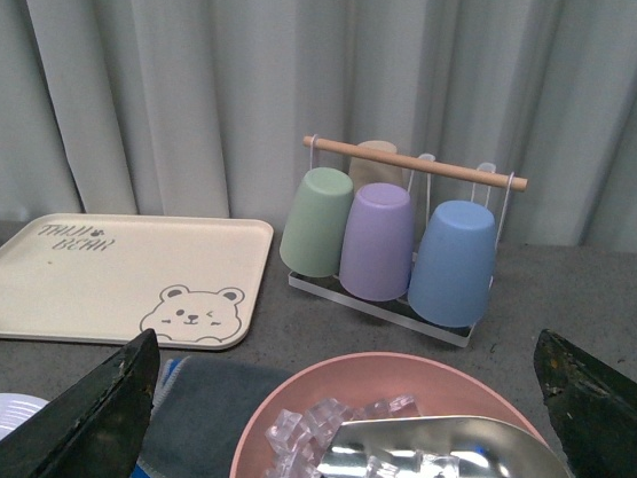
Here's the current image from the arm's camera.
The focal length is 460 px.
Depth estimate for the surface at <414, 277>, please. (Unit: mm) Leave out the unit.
459
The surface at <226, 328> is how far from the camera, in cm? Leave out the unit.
50.2
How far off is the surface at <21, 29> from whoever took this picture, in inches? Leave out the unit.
22.0
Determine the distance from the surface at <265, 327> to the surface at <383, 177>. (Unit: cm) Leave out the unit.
22.3
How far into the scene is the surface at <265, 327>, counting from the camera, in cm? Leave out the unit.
51.9
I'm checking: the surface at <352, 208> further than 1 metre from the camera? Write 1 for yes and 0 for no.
0
